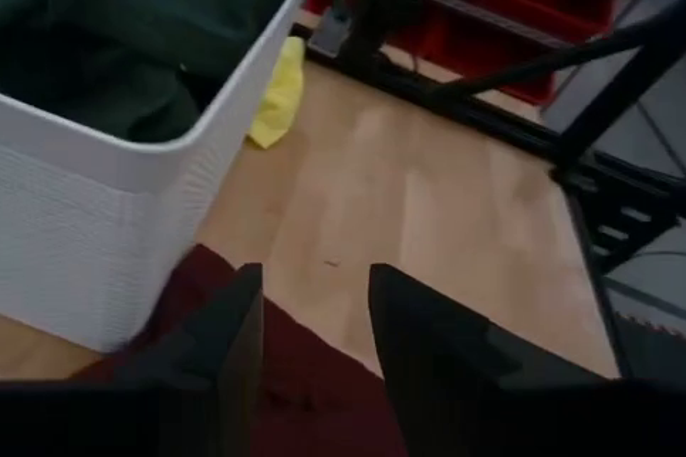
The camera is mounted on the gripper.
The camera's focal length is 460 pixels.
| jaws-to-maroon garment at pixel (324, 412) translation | 2.6 centimeters right; 20.8 centimeters down; 17.4 centimeters forward. |
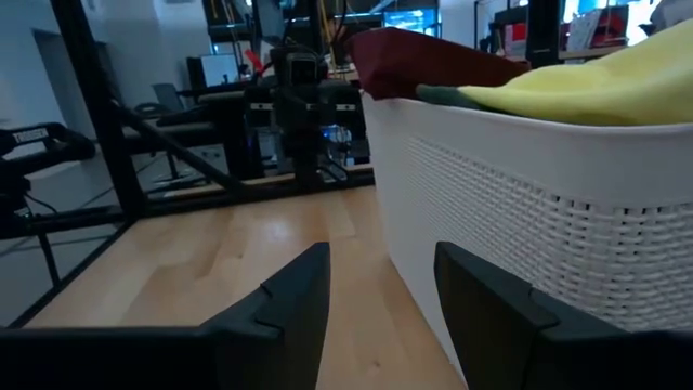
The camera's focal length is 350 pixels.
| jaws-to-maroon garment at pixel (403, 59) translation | 2.6 centimeters right; 6.0 centimeters up; 16.7 centimeters forward. |
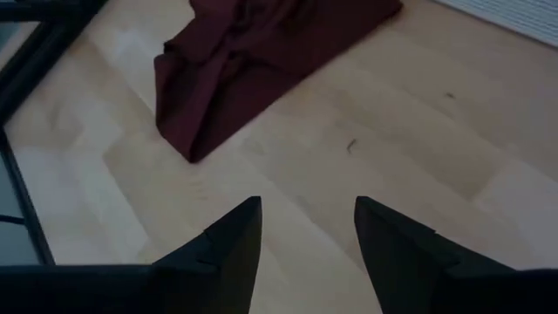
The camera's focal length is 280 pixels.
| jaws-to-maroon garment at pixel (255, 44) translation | 3.7 centimeters left; 6.4 centimeters up; 19.7 centimeters forward. |
